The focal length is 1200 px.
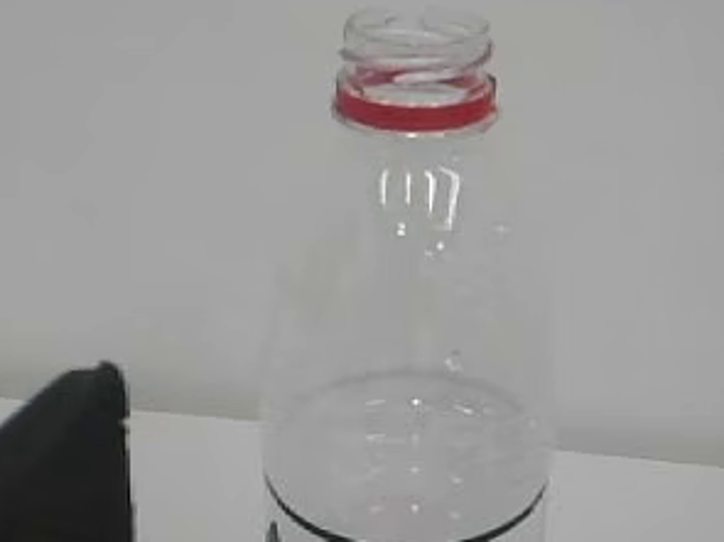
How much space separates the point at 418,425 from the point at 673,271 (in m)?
0.245

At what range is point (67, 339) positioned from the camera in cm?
52.2

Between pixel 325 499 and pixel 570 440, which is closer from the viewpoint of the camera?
pixel 325 499

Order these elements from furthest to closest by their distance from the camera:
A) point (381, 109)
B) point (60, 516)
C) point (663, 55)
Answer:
point (663, 55) → point (381, 109) → point (60, 516)

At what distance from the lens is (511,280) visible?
470 millimetres

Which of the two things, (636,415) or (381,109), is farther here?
(636,415)

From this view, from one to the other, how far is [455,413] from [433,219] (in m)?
0.039

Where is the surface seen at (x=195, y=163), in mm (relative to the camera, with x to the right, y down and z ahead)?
(-65, -42, 473)

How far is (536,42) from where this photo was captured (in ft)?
1.391

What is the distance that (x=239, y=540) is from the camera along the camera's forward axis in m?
0.438

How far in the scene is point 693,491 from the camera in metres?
0.458

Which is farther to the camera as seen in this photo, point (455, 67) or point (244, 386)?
point (244, 386)

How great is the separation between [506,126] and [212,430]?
17.4cm

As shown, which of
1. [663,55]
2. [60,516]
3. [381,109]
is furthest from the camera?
[663,55]

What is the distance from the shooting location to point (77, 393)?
0.110 m

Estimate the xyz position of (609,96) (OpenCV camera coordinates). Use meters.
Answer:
(0.090, -0.063, 0.428)

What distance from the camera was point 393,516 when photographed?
0.787ft

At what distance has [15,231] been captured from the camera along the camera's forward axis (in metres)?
0.502

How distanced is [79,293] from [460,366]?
0.304 metres

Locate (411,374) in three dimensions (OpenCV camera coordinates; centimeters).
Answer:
(1.0, 2.0, 23.6)

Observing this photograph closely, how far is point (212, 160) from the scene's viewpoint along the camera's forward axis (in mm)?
471

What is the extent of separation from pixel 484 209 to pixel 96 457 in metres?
0.357

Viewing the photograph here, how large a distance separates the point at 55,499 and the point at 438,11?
0.347m
